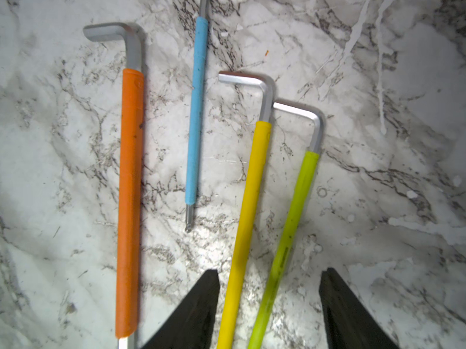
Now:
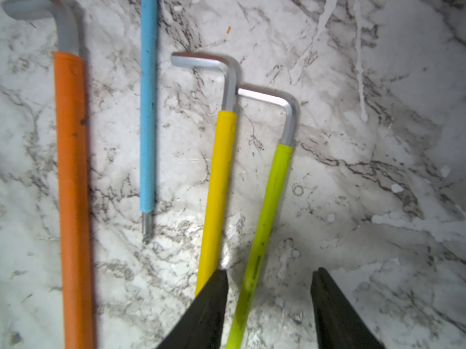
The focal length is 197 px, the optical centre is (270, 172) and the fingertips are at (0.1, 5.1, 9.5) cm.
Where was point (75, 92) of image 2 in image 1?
[137, 101]
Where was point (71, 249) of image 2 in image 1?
[126, 233]
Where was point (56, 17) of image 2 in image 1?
[126, 40]
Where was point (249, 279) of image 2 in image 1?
[277, 267]
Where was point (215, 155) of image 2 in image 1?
[252, 158]
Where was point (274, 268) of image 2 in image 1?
[298, 260]
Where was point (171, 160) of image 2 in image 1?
[212, 161]
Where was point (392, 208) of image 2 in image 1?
[407, 212]
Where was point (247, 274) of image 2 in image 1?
[274, 264]
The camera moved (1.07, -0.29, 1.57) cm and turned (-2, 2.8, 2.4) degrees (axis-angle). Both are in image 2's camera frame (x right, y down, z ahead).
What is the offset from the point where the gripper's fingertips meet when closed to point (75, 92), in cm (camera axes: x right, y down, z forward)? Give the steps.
Same point in image 1: (137, 101)
Lens distortion: small
With the camera's turn undone = (137, 101) rotated by (2, -2.8, -2.4) degrees = (117, 97)
Shift in x = 117 − 75 = 42 px
Pixels from centre = 117 − 270 = -153 px
Depth = (focal length × move right − pixels from centre × move ahead) / shift = (197 × 1.07 − (-153) × 1.57) / 42 = (210.79 − (-240.21)) / 42 = 451 / 42 = 10.7 cm
Right of the camera ≈ -10.6 cm
Down from the camera ≈ -4.0 cm
From the fingertips = (right, down, depth) − fingertips = (-10.6, -4.0, 10.7) − (0.1, 5.1, 9.5) = (-10.7, -9.1, 1.2) cm
Would the fingertips close on that exact spot? no
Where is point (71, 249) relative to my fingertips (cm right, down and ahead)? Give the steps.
Same point in image 1: (126, 233)
Lens distortion: small
With the camera's turn undone = (126, 233) rotated by (2, -2.8, -2.4) degrees = (115, 234)
Shift in x = 115 − 71 = 44 px
Pixels from centre = 115 − 270 = -155 px
Depth = (focal length × move right − pixels from centre × move ahead) / shift = (197 × 1.07 − (-155) × 1.57) / 44 = (210.79 − (-243.35)) / 44 = 454.14 / 44 = 10.3 cm
Right of the camera ≈ -10.4 cm
Down from the camera ≈ 3.8 cm
From the fingertips = (right, down, depth) − fingertips = (-10.4, 3.8, 10.3) − (0.1, 5.1, 9.5) = (-10.5, -1.3, 0.8) cm
Would the fingertips close on that exact spot? no
